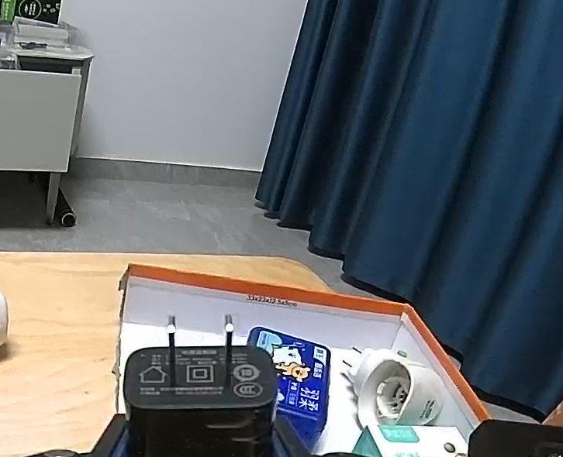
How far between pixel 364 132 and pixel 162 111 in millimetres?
643

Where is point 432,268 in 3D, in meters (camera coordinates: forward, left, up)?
(1.396, -0.373, -0.092)

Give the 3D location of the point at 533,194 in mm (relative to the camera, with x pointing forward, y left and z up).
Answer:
(1143, -534, 82)

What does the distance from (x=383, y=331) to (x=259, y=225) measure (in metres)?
1.357

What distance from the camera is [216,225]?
1710 mm

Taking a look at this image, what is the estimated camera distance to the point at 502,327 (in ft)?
3.787

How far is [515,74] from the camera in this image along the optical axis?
3.859 feet

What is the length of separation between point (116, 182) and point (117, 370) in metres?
1.524

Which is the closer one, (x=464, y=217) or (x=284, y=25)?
(x=464, y=217)

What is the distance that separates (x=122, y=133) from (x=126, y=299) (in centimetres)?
146.3

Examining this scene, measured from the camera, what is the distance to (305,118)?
1760 mm

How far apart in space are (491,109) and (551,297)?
0.443m

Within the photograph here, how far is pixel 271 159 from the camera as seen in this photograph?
6.163 ft

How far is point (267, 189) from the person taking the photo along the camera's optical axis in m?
1.892

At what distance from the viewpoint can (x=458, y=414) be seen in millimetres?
367

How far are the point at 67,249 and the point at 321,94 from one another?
0.859m

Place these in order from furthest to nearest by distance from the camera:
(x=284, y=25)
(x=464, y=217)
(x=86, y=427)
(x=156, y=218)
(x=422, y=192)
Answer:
(x=284, y=25) → (x=156, y=218) → (x=422, y=192) → (x=464, y=217) → (x=86, y=427)

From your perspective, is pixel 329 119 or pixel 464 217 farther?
pixel 329 119

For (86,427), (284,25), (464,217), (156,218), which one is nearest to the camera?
(86,427)

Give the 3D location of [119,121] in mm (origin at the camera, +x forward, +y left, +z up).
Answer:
(1746, 498, 343)

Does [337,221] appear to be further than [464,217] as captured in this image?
Yes

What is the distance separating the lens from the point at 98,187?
172.2 centimetres

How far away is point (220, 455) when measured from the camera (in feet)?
0.404
